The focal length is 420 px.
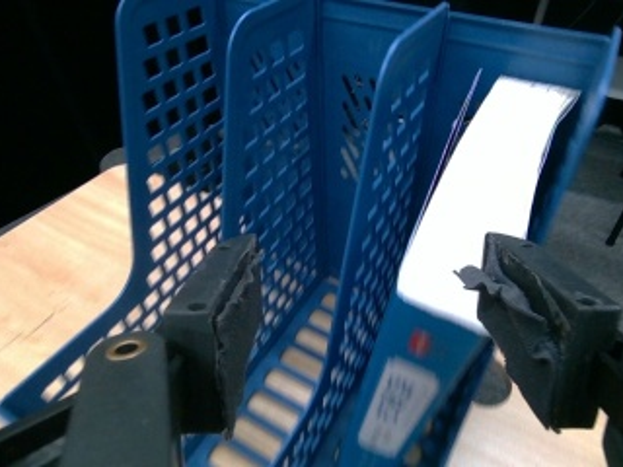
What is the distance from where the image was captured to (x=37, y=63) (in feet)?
4.074

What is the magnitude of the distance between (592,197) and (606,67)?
1.715 meters

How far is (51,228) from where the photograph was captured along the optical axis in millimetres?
527

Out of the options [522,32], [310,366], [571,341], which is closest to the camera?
[571,341]

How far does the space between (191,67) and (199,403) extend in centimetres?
28.0

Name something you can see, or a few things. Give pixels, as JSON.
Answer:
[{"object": "blue box file", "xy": [440, 359]}]

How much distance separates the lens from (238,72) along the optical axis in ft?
0.735

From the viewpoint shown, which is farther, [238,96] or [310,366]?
[310,366]

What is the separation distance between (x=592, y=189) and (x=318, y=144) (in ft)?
5.560

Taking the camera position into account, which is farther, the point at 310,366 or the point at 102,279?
the point at 102,279

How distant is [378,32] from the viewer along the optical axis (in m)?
0.255

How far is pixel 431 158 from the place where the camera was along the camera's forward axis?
0.282 meters

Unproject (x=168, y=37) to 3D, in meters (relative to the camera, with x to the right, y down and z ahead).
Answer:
(-0.093, -0.128, 0.280)

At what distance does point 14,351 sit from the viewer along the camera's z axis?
0.404m

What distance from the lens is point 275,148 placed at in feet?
0.919

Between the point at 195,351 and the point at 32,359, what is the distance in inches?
16.27

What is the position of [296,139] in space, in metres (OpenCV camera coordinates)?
(-0.010, -0.066, 0.297)

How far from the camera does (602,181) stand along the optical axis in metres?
1.632
